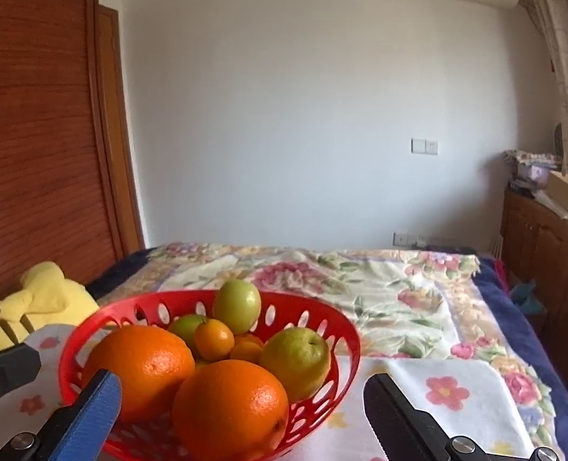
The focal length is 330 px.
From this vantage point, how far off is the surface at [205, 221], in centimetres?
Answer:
232.7 cm
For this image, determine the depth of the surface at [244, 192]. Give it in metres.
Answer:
2.212 m
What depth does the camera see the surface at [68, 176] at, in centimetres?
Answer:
98.7 cm
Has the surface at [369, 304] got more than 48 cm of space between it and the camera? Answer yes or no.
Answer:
yes
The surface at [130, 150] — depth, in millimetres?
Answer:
2237 mm
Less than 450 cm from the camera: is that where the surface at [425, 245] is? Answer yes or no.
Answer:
yes
